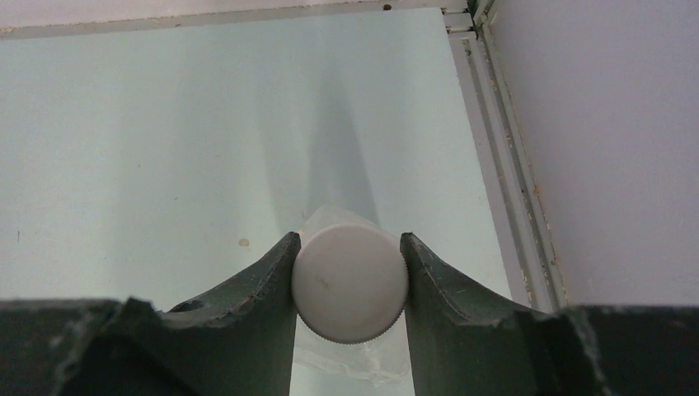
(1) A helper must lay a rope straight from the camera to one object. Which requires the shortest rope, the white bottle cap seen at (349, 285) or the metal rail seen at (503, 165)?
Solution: the white bottle cap
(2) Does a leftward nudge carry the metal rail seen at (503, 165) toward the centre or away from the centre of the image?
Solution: toward the centre
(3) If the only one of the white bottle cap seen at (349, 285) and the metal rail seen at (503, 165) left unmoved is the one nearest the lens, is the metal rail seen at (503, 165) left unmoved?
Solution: no
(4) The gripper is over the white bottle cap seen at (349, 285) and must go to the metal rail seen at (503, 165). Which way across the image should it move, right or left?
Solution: right
